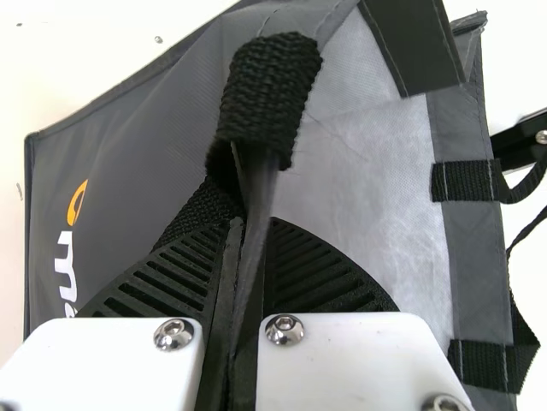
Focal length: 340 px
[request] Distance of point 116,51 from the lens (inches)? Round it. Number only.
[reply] 22
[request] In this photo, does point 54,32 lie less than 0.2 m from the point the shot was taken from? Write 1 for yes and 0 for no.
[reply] 0
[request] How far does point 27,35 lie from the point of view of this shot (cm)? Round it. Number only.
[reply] 48
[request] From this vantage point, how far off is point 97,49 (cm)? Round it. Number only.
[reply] 54
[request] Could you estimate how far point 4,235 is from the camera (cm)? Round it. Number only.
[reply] 40
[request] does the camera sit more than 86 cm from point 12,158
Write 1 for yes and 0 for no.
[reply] 0
